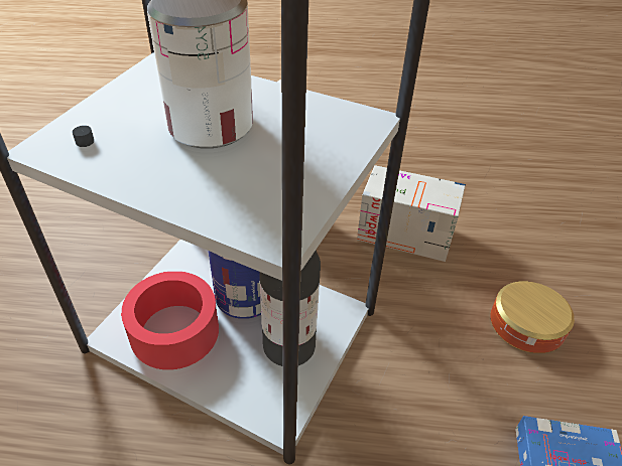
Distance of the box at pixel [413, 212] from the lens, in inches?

Depth: 28.5 inches.

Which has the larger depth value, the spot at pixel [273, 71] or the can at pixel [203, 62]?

The spot at pixel [273, 71] lies farther out.

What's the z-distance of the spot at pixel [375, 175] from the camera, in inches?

I'd estimate 29.9 inches.

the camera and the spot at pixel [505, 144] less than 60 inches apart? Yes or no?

Yes.

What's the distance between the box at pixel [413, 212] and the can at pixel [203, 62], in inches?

Close to 15.5 inches.

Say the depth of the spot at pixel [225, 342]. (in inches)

It's roughly 25.3 inches from the lens.

